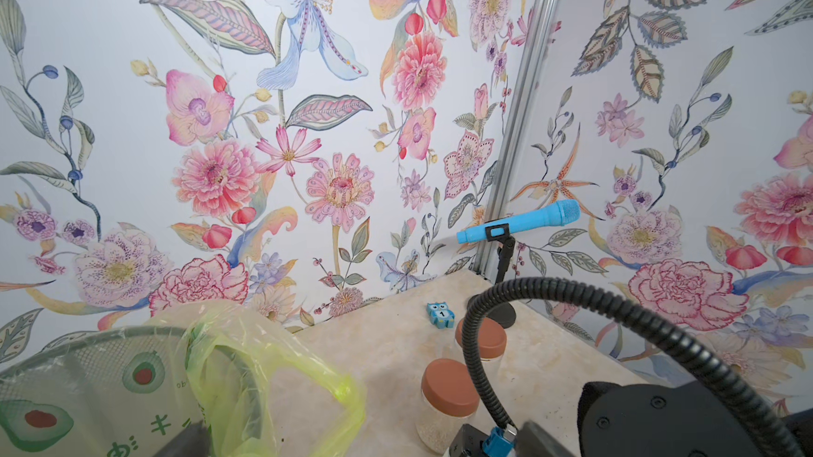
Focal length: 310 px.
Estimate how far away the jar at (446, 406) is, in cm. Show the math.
Real size ≈ 7.2 cm
Edges: (422, 403), (475, 410)
Apparent size = √((475 - 422)² + (410 - 403)²) = 53 px
Distance = focal length · real size / apparent size = 310 · 7.2 / 53 = 42.1 cm
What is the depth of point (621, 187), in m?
0.644
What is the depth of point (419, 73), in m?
0.594
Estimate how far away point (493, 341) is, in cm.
51.7
